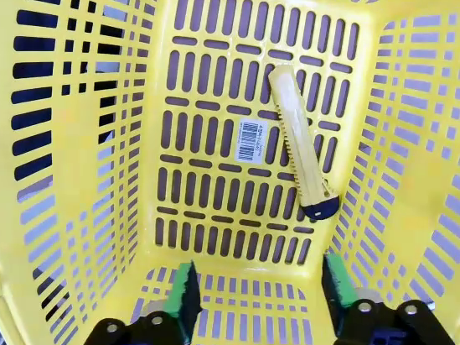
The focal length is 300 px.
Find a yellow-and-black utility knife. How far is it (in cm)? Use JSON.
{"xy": [300, 142], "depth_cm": 25.6}
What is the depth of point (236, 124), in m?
0.264
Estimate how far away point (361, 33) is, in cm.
23.5
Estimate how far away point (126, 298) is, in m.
0.252
